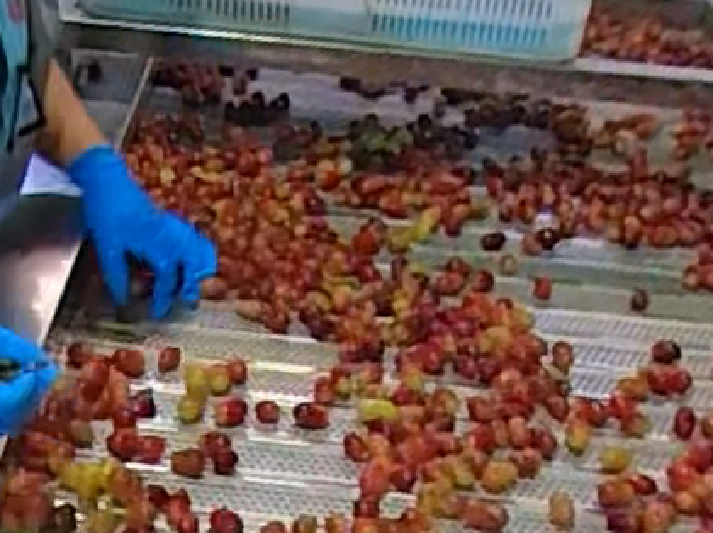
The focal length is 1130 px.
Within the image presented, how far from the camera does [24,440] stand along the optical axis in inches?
35.73

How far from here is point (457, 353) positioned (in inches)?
43.33

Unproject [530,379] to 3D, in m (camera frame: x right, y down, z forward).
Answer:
(0.163, 0.107, 1.079)

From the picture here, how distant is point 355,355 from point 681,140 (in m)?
0.71

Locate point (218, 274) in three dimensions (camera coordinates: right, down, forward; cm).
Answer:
(-14.2, 0.8, 114.9)

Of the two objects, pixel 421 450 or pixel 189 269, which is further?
pixel 189 269

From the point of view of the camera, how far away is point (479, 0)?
50.83 inches

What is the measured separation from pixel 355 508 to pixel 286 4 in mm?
654

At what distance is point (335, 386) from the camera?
1026 millimetres

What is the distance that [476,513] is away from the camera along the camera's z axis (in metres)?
0.92

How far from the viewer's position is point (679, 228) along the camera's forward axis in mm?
1351

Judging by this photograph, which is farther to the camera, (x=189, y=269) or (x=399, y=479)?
(x=189, y=269)

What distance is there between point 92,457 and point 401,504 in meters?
0.26

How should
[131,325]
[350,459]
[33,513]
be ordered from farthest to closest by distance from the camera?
[131,325] > [350,459] > [33,513]

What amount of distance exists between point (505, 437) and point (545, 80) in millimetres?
730

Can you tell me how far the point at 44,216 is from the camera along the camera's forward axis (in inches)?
45.91

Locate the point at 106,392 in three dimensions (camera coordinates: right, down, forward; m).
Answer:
(-0.215, 0.109, 0.951)

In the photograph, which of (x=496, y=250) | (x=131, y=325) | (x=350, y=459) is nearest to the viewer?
(x=350, y=459)

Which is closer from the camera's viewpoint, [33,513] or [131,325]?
[33,513]

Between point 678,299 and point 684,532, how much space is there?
0.37 m

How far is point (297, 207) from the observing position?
4.316 ft

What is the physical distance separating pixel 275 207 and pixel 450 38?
11.22 inches

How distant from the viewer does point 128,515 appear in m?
0.86
